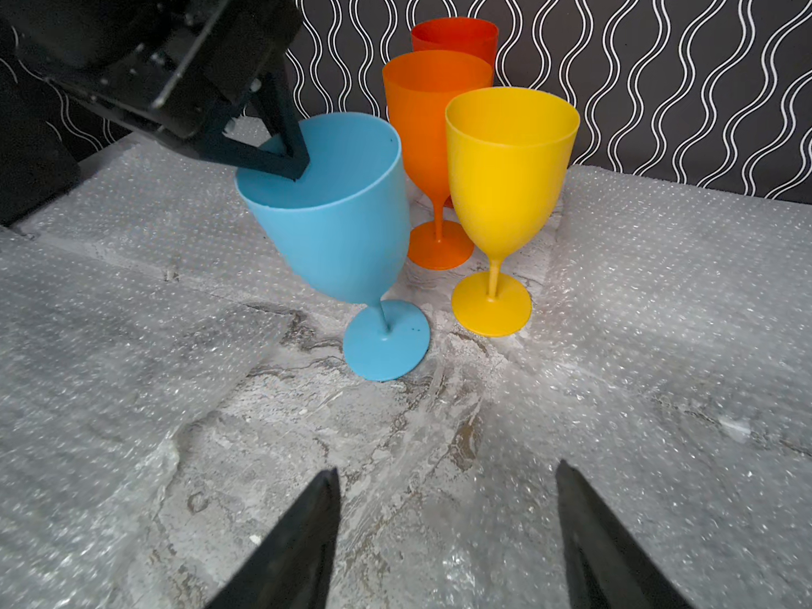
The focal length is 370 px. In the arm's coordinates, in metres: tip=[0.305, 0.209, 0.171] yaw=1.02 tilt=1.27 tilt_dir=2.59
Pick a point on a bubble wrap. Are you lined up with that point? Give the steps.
Bubble wrap: pixel (741, 301)
Where the gripper would land, going straight down: (460, 604)
Gap right in the image ~ 0.272 m
Gap up in the image ~ 0.216 m
Image right, in the arm's axes = (cos(yaw), sin(yaw)) = (cos(1.02), sin(1.02)) = (0.523, 0.852)
Image up, in the arm's axes = (-sin(yaw), cos(yaw)) = (-0.852, 0.523)
Move = gap right * image right + gap up * image up = 0.272 * (0.523, 0.852) + 0.216 * (-0.852, 0.523) = (-0.042, 0.345) m
Target = tip + move = (0.305, 0.209) + (-0.042, 0.345) = (0.263, 0.554) m
Length of the move = sqrt((-0.042)**2 + 0.345**2) = 0.348 m
Lined up (within 0.02 m)? 0.348 >= 0.02, so no
